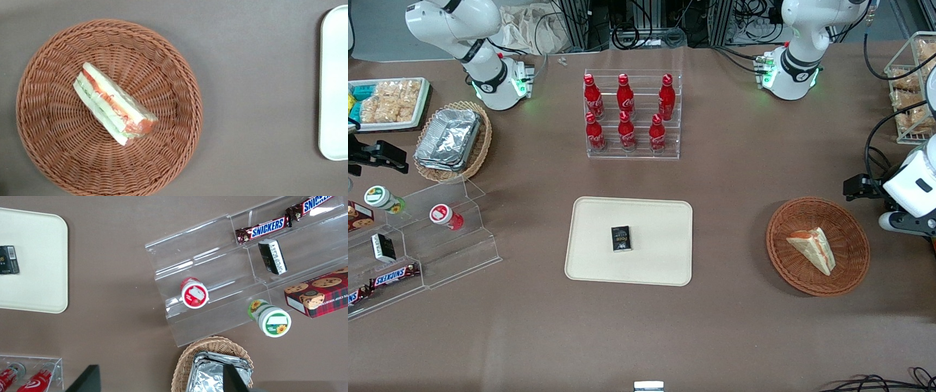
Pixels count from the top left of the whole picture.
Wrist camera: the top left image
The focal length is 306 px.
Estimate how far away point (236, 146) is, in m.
0.552
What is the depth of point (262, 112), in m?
0.538
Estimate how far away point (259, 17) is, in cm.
50.4
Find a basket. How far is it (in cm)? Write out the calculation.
Location: (56, 154)
Endpoints: (21, 140), (196, 82)
Apparent span = sqrt((196 - 21)**2 + (140 - 82)**2) = 184 px
Physical span ~ 29.2 cm
Distance from the camera = focal length * physical span / apparent span = 306 * 29.2 / 184 = 48.6 cm
